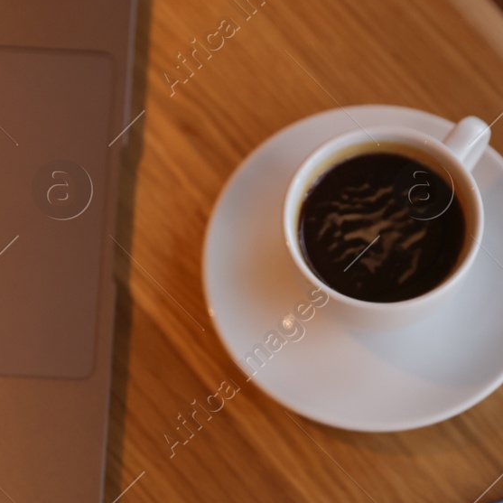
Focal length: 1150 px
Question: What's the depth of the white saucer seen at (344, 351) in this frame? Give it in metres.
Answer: 0.408m

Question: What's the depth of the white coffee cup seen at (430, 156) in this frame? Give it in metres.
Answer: 0.388m

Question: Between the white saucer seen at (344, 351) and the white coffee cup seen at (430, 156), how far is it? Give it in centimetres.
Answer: 7.4cm

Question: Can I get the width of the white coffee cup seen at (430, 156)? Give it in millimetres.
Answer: 66mm

